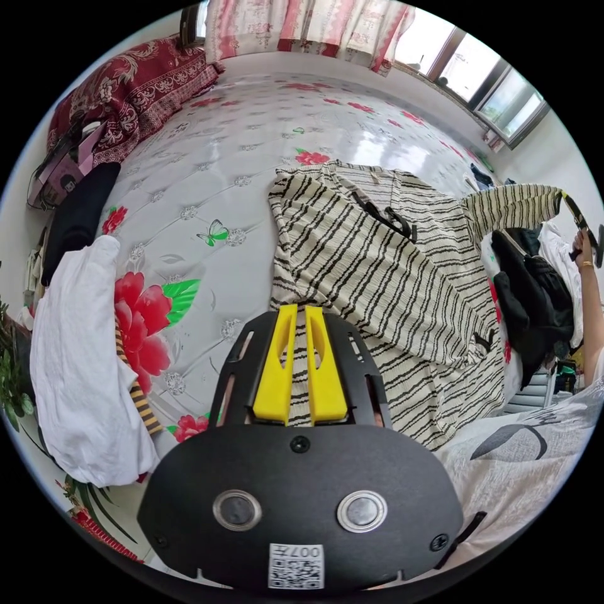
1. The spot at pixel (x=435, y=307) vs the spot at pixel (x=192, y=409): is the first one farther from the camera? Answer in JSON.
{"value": true}
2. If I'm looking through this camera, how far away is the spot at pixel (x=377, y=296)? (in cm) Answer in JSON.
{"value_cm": 26.1}
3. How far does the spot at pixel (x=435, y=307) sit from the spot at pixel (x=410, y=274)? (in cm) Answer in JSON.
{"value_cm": 8.2}
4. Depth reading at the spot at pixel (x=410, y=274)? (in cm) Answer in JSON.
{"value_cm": 27.6}
